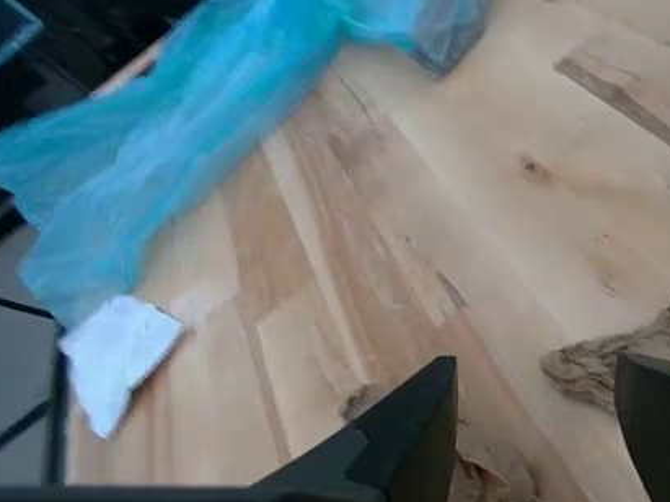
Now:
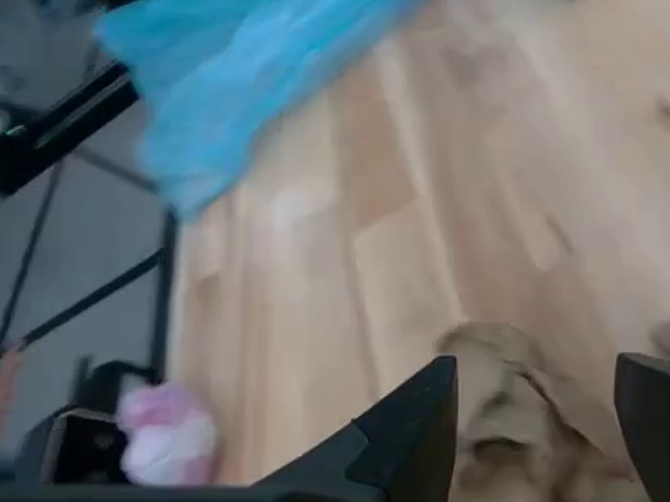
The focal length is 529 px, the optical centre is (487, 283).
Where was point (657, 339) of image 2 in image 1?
[546, 369]
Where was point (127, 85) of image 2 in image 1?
[12, 209]
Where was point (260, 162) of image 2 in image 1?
[156, 267]
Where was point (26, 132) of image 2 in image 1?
out of view
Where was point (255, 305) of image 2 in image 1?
[159, 411]
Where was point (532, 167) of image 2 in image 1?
[418, 232]
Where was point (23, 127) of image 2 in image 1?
out of view
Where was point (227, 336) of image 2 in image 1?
[131, 449]
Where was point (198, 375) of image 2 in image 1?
hidden
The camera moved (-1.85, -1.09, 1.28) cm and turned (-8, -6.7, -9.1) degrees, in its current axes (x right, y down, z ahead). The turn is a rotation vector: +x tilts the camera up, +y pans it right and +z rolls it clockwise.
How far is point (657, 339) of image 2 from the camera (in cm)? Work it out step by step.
Same point in image 1: (546, 369)
Lens distortion: small
With the camera's turn undone = (546, 369) rotated by (8, 6.7, 9.1) degrees = (600, 309)
Shift in x = 600 - 657 = -57 px
Pixels from centre = 600 - 487 = 113 px
Depth = (focal length · move right - pixels from centre · move ahead) / shift = (529 · (-1.85) - 113 · 1.28) / (-57) = (-978.65 - 144.64) / (-57) = -1123.29 / (-57) = 19.7 cm
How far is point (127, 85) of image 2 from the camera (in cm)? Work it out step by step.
Same point in image 1: (12, 209)
Lens distortion: small
With the camera's turn undone = (12, 209) rotated by (8, 6.7, 9.1) degrees = (120, 76)
Shift in y = 76 - 85 = -9 px, too small to triangulate
Depth by eye ≈ 54.5 cm
